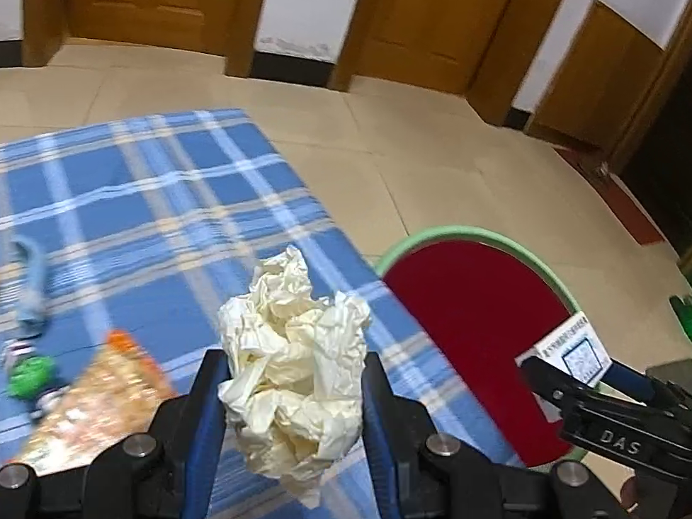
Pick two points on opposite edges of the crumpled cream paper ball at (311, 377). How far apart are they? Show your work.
Physical size ≈ 3.2 cm
Opposite edges: (231, 370), (359, 382)
Size in the image = sqrt((359 - 231)^2 + (382 - 370)^2) = 129 px
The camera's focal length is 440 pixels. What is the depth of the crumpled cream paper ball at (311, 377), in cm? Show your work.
Distance = focal length * physical size / size in the image = 440 * 3.2 / 129 = 10.9 cm
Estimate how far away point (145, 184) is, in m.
0.320
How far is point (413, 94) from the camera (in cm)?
204.4
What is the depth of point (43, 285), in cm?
22.5
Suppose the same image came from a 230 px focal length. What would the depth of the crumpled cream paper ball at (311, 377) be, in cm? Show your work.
Distance = focal length * physical size / size in the image = 230 * 3.2 / 129 = 5.7 cm
